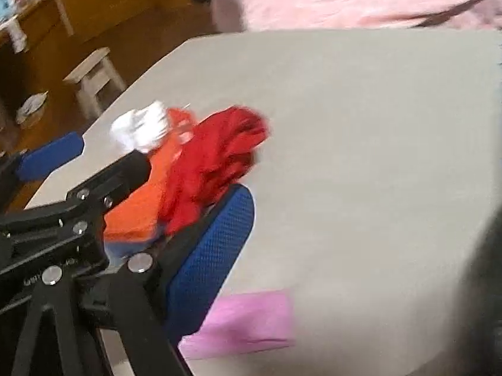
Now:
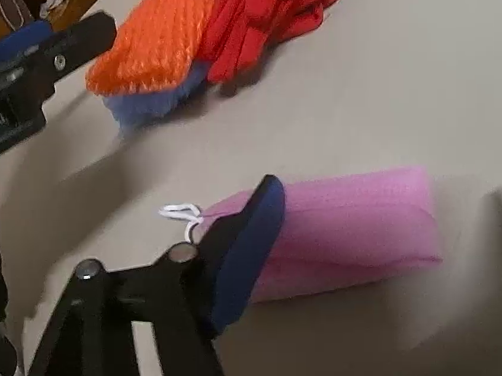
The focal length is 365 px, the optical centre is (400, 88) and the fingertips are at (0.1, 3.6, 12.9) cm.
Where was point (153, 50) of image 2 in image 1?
[131, 217]
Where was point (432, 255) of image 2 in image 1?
[284, 338]
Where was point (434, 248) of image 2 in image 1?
[287, 335]
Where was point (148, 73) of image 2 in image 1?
[130, 232]
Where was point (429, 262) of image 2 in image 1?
[284, 342]
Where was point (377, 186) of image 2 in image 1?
[257, 301]
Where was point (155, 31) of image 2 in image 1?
[131, 204]
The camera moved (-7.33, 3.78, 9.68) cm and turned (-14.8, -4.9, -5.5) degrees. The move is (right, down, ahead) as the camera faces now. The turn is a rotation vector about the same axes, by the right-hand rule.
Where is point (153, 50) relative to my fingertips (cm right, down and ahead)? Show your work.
In image 1: (131, 217)
Lens distortion: too large to triangulate
Depth by eye ≈ 14.3 cm
Right of the camera ≈ -11.7 cm
Down from the camera ≈ -1.8 cm
From the fingertips = (right, down, depth) − fingertips = (-11.7, -1.8, 14.3) − (0.1, 3.6, 12.9) = (-11.8, -5.4, 1.4) cm
Between the fingers? no
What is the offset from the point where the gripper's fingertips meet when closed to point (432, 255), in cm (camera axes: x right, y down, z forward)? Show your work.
In image 1: (284, 338)
Lens distortion: too large to triangulate
Depth by eye ≈ 11.2 cm
Right of the camera ≈ 1.1 cm
Down from the camera ≈ 5.6 cm
From the fingertips = (right, down, depth) − fingertips = (1.1, 5.6, 11.2) − (0.1, 3.6, 12.9) = (1.0, 2.0, -1.7) cm
Between the fingers? maybe
